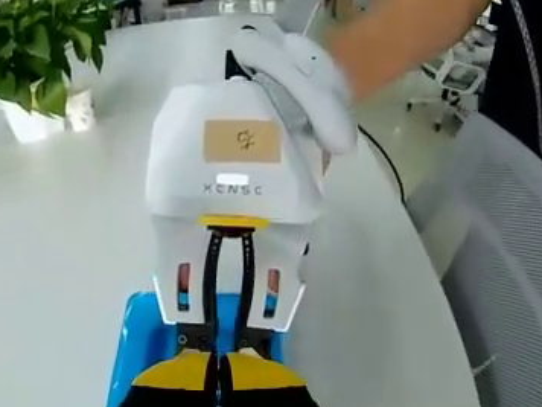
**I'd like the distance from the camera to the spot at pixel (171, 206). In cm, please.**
The spot at pixel (171, 206) is at a depth of 10.7 cm.

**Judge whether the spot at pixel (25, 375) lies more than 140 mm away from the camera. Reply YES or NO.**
YES.

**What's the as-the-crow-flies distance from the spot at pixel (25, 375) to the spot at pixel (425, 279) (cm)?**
distance from the spot at pixel (25, 375) to the spot at pixel (425, 279) is roughly 42.7 cm

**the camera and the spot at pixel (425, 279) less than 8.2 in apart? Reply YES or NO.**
NO.

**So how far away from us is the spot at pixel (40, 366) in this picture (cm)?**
In camera coordinates, the spot at pixel (40, 366) has a depth of 21.5 cm.

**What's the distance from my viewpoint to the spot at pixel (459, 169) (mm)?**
The camera sees the spot at pixel (459, 169) at a depth of 361 mm.

